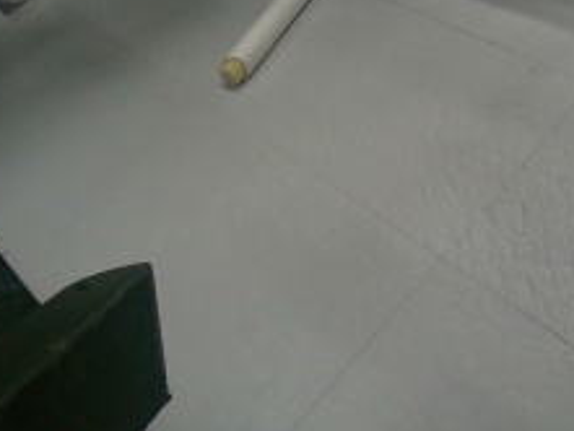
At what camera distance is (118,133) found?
0.927ft

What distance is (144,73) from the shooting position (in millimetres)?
300

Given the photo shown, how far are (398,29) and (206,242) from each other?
0.13 metres

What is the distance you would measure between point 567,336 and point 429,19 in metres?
0.16

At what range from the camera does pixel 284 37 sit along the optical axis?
0.913ft

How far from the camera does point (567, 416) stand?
0.487ft

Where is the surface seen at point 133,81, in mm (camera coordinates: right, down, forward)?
(-73, -65, 299)

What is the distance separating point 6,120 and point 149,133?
0.09 m

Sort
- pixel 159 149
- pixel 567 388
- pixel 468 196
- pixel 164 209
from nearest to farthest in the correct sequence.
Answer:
pixel 567 388 → pixel 468 196 → pixel 164 209 → pixel 159 149

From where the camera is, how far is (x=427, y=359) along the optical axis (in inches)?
6.80

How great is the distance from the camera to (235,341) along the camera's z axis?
0.661ft

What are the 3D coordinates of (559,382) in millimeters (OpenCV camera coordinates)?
(80, 50, 154)

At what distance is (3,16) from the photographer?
0.37 metres

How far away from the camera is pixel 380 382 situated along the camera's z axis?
174 millimetres

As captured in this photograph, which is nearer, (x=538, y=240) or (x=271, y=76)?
(x=538, y=240)

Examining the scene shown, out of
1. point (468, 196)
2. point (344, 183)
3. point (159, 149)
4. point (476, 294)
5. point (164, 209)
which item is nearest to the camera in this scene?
point (476, 294)

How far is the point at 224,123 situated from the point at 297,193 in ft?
0.19

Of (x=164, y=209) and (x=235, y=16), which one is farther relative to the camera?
(x=235, y=16)

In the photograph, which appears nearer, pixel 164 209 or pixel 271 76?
pixel 164 209

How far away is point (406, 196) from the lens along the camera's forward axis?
20.8 cm

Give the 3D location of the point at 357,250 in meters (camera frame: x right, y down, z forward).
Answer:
(0.026, 0.013, 0.203)

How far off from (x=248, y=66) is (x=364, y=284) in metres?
0.12

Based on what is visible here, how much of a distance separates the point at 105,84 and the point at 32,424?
26.4 centimetres
